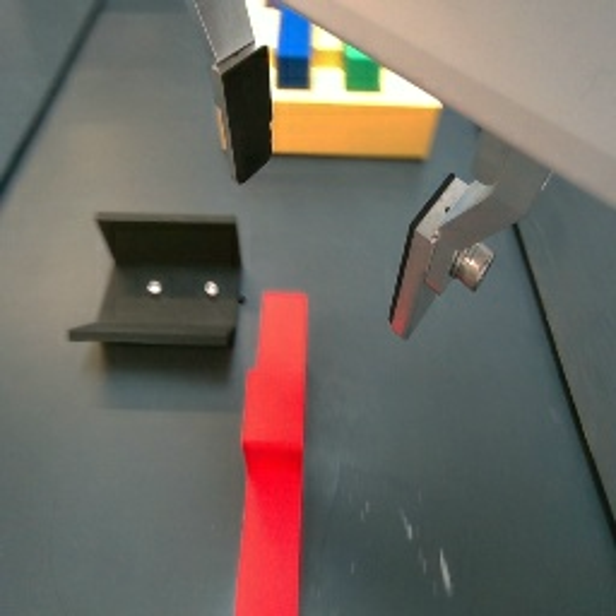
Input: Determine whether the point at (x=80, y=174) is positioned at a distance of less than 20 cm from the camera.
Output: No.
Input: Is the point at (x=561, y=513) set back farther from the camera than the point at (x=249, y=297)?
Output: No.
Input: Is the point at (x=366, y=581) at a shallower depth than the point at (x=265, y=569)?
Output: No.
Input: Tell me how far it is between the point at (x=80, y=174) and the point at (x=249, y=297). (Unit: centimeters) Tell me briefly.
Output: ~23.1 cm
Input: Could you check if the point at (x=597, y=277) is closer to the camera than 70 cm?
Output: Yes.
